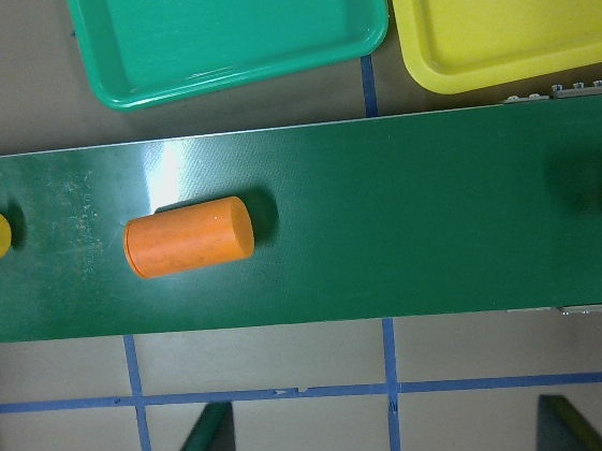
[request] What's the left-right and up-down distance between where the gripper is pointing and the shallow green plastic tray seen at x=163, y=37?
[reply] Left by 0.168 m, up by 0.192 m
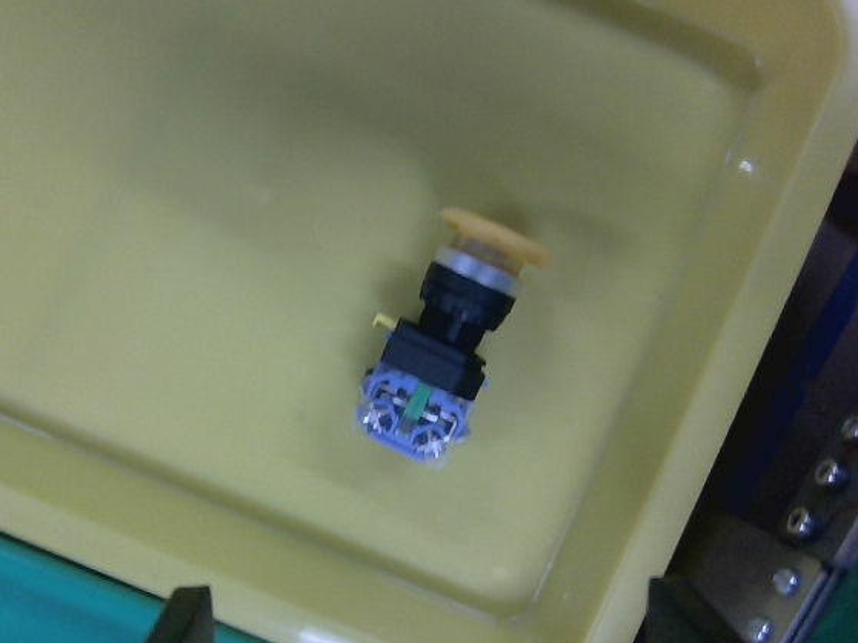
[request] What's the left-right and up-down distance between where the gripper is pointing and the shallow yellow plastic tray seen at x=162, y=186?
[reply] Left by 0.085 m, up by 0.100 m
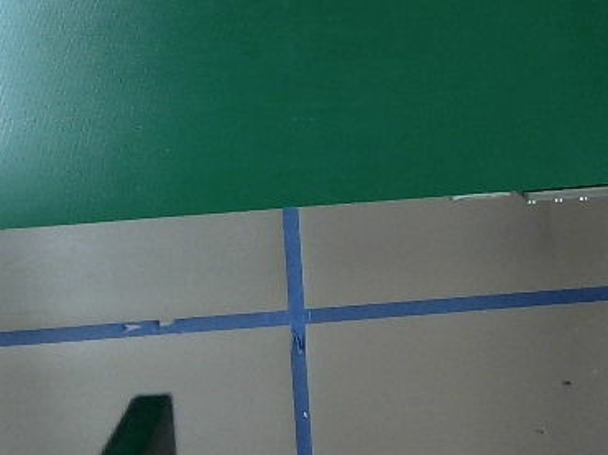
[request] What's the left-right and up-down distance between where the gripper is pointing and the long dark green conveyor belt seen at x=460, y=50?
[reply] Right by 0.047 m, up by 0.073 m
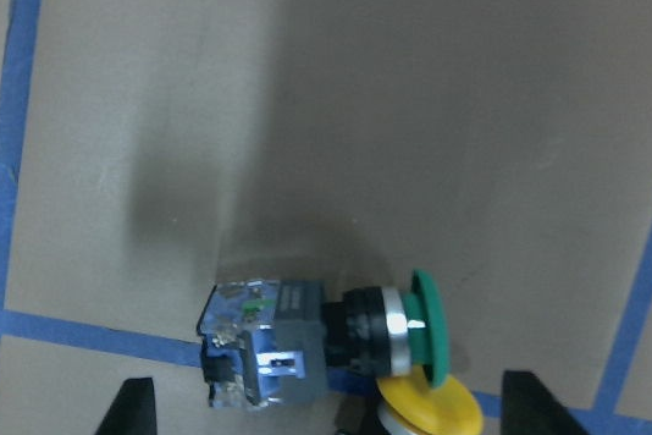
[request] What's the left-right and up-down distance between where the gripper is pointing and the yellow button seen at x=448, y=413?
[reply] Right by 0.046 m, down by 0.025 m
